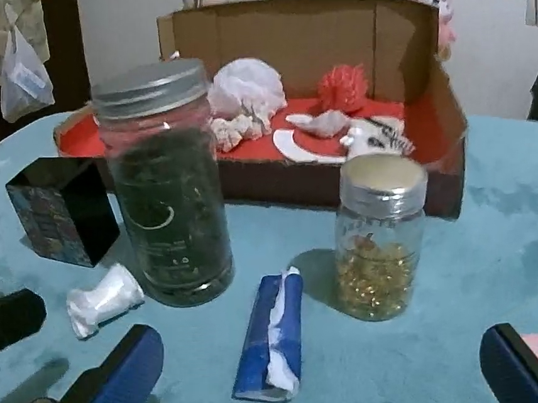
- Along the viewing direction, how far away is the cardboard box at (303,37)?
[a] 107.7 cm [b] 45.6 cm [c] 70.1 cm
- [b]
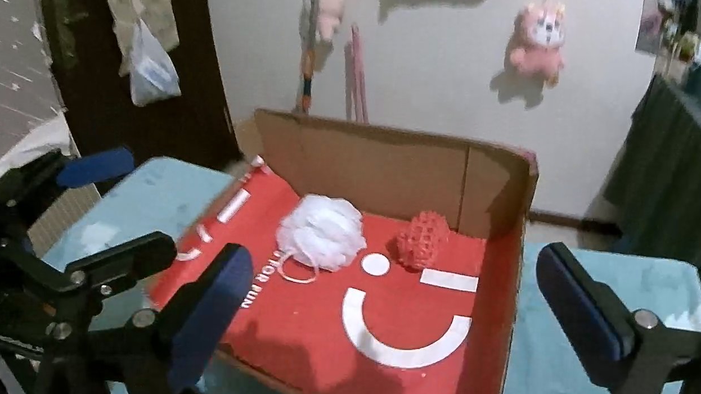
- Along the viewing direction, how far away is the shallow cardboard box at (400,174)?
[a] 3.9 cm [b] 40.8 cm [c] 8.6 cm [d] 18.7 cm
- [b]
